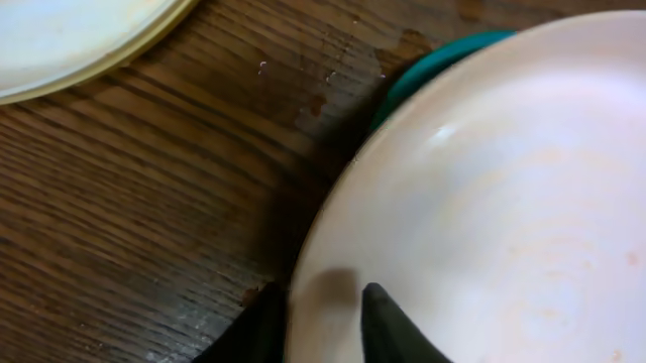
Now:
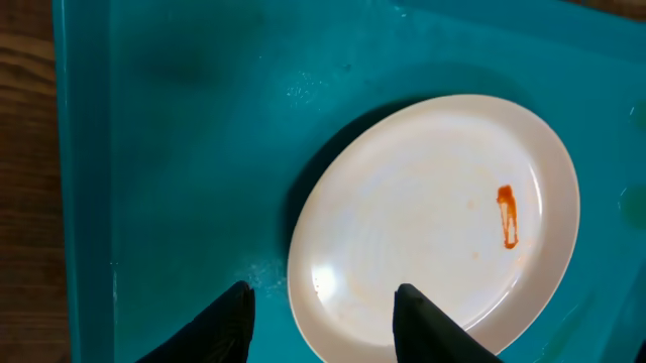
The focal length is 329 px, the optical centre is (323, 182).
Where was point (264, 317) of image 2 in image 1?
out of view
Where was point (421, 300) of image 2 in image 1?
on the gripper
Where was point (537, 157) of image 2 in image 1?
out of view
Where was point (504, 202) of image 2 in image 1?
out of view
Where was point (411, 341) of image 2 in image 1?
on the gripper
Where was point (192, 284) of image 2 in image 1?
out of view
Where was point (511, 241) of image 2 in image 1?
out of view
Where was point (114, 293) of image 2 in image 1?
out of view
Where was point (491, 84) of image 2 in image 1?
out of view
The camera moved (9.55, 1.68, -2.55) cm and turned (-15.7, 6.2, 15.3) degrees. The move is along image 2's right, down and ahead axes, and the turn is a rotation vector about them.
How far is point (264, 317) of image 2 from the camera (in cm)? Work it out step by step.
Same point in image 1: out of view, so can't triangulate
Depth by eye ≈ 19.8 cm
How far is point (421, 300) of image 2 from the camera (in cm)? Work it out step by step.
Same point in image 1: it moves with the camera, so can't triangulate
Depth by eye ≈ 8.0 cm
